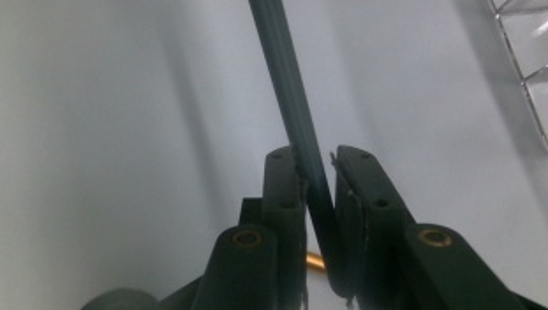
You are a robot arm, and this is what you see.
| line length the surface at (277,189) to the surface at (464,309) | 40mm |
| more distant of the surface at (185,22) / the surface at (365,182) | The surface at (185,22) |
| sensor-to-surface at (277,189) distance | 79mm |
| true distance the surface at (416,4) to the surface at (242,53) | 99mm |
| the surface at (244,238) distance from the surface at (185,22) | 143mm |
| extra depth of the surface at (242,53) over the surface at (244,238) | 114mm |
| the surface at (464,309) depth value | 50mm |
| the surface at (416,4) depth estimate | 202mm |
